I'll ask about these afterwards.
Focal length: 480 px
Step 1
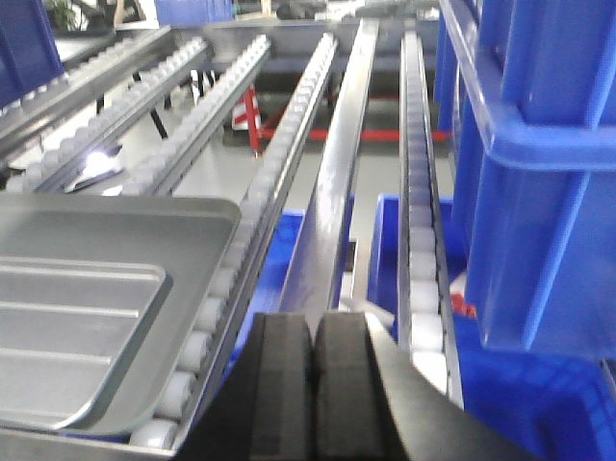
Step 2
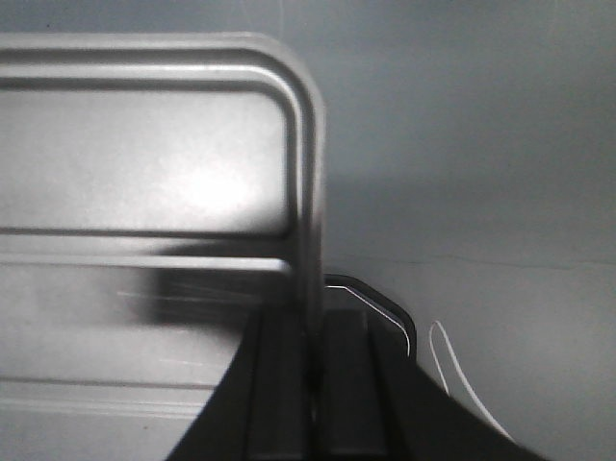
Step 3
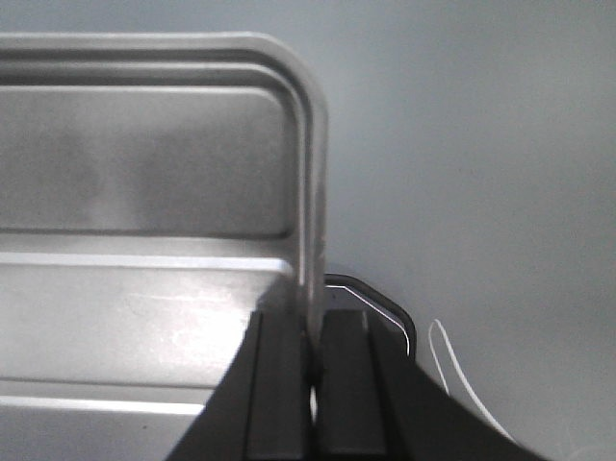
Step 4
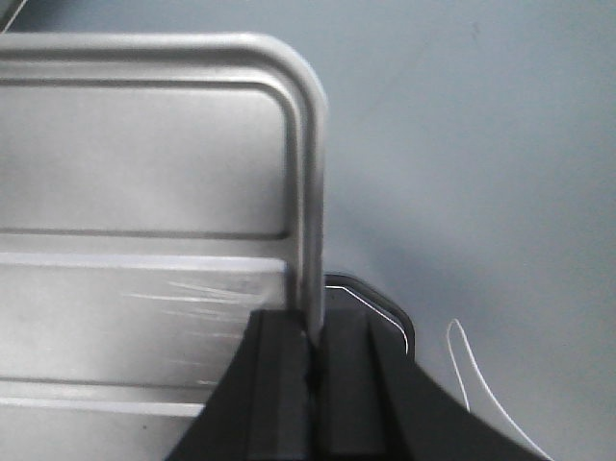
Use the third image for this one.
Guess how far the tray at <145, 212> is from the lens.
Close to 0.131 m.
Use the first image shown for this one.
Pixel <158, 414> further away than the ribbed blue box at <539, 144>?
Yes.
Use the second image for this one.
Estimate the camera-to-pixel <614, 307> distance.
Estimated at 0.640 m.
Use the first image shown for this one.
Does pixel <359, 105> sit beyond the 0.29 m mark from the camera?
Yes.
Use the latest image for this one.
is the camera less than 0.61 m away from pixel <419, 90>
No.
